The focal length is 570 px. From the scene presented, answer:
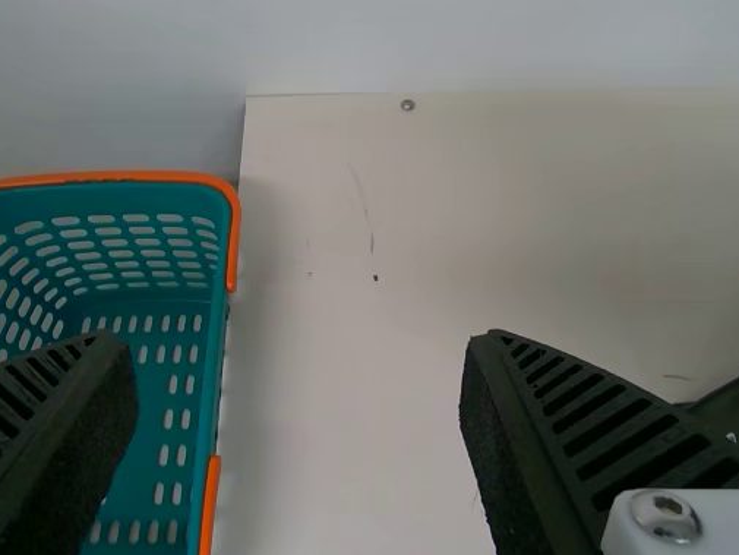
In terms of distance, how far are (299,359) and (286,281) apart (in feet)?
0.240

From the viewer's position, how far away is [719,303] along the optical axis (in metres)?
0.494

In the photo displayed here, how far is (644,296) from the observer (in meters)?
0.496

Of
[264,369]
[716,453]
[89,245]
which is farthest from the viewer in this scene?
[89,245]

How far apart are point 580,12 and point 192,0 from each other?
352mm

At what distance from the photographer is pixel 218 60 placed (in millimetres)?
562

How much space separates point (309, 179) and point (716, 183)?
38.6 centimetres

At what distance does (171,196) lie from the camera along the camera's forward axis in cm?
50.9

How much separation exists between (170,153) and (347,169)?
0.247 meters

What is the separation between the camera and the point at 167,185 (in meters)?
0.499

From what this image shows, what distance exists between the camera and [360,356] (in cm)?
46.4

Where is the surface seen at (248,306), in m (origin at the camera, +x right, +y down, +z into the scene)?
(-0.104, 0.025, 0.483)

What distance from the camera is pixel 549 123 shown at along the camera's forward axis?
589 millimetres

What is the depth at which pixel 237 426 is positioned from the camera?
0.434 meters

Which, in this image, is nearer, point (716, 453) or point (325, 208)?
point (716, 453)

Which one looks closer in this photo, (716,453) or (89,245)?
(716,453)

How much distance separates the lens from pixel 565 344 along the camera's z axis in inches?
18.61

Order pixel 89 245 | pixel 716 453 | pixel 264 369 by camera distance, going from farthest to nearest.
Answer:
pixel 89 245 > pixel 264 369 > pixel 716 453

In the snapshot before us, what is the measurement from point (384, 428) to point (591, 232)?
26.2 centimetres

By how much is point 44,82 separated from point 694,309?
2.142ft

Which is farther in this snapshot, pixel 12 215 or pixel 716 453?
pixel 12 215

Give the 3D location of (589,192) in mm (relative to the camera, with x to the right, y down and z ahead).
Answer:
(206, -79, 548)

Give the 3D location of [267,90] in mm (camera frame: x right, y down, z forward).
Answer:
(-107, -195, 596)
